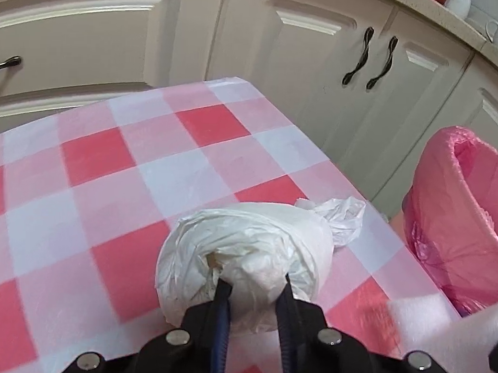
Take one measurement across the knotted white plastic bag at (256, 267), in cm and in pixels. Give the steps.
Physical size ≈ 8.4 cm
Opposite edges: (155, 273), (331, 263)
Size in pixels = √((331 − 155)² + (273 − 263)²) = 176 px
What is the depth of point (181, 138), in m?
0.253
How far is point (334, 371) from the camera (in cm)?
6.9
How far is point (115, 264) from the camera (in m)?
0.169
